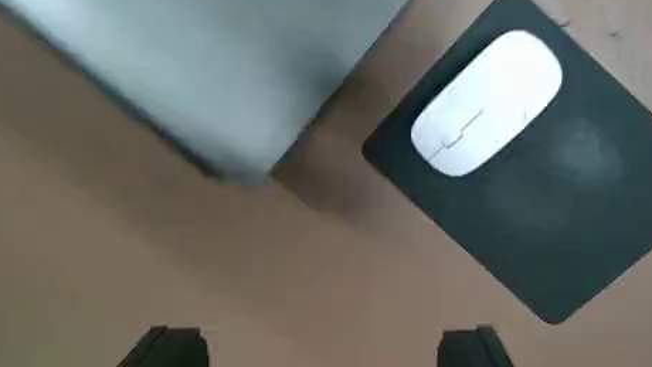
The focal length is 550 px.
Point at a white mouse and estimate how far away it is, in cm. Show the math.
Position in the image: (513, 78)
Edge pixels: (429, 163), (547, 46)
Size in the image = sqrt((547 - 429)**2 + (163 - 46)**2) = 166 px
True size ~ 11.1 cm
Depth = focal length * true size / size in the image = 550 * 11.1 / 166 = 36.8 cm
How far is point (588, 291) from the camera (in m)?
0.416
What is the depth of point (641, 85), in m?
0.372
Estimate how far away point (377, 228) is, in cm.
43.3
